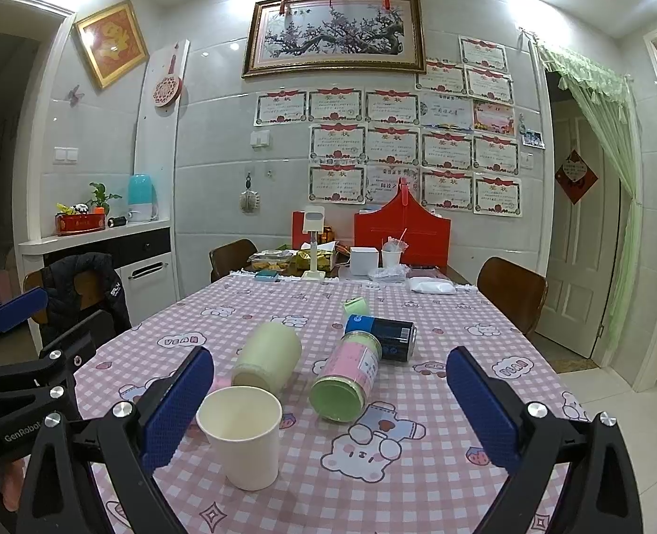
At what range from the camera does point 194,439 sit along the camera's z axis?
0.862 feet

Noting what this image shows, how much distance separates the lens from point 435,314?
659 millimetres

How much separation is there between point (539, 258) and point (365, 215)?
1014mm

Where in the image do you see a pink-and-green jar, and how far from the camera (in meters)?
(346, 380), 0.306 meters

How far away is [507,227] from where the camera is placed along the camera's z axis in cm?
129.1

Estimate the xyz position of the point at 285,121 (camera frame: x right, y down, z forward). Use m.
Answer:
(-0.220, -0.743, 1.349)

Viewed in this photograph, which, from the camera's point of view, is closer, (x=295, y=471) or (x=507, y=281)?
(x=295, y=471)

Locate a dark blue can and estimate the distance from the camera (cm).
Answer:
(384, 335), 44.5 cm

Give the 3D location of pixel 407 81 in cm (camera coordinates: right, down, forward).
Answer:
(39.7, -93.3, 121.2)

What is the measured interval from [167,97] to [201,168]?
0.531 meters

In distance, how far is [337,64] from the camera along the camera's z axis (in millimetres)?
1225

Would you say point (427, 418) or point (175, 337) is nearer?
point (427, 418)

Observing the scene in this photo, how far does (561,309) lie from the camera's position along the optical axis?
1.790m

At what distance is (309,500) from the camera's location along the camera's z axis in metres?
0.202

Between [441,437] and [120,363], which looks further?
[120,363]

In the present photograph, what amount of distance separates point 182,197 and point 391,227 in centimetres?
118.9

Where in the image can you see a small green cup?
[356,307]

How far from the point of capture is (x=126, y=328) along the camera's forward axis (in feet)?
3.186

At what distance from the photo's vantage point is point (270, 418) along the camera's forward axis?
0.239 metres

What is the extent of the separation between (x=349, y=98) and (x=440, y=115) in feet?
1.505
